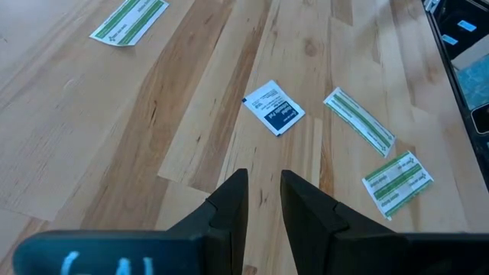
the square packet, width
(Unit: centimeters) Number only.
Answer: 5
